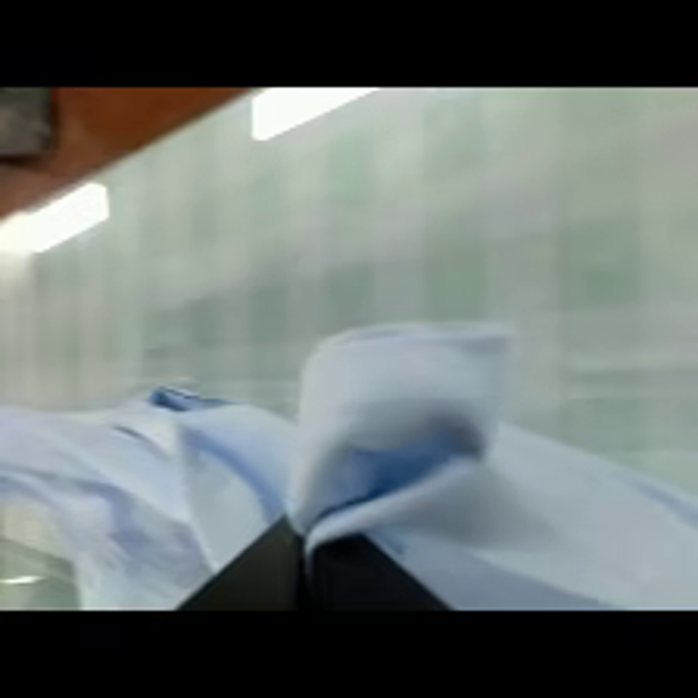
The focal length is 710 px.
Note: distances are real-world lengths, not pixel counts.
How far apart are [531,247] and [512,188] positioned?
3.3cm

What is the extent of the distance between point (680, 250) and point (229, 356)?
11.86 inches

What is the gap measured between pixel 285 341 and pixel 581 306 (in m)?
0.198

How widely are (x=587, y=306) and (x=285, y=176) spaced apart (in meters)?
0.223

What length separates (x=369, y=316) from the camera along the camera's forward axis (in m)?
0.416

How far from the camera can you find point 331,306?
17.24 inches

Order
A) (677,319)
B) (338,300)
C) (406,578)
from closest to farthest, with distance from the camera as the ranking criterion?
1. (406,578)
2. (677,319)
3. (338,300)

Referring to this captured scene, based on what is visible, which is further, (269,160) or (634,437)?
(269,160)

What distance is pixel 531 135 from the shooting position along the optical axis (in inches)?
13.75

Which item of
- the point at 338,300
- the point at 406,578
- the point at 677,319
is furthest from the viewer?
the point at 338,300

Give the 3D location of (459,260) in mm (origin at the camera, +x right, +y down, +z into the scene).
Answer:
(82, -67, 375)

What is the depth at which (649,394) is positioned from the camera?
0.307m

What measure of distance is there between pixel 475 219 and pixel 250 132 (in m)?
0.194

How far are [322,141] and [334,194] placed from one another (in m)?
0.036

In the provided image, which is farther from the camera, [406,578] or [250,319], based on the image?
[250,319]

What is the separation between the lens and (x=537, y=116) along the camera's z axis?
0.347 m

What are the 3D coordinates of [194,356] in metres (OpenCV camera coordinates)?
(-0.082, -0.023, 0.540)

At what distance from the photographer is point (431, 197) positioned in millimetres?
388

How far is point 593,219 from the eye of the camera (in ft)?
1.071

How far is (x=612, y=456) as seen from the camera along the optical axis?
31.9 centimetres

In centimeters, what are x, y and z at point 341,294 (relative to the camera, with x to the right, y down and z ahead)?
(2.3, -5.7, 43.2)

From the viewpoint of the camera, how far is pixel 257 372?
1.612 ft

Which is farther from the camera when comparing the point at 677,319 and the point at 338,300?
the point at 338,300
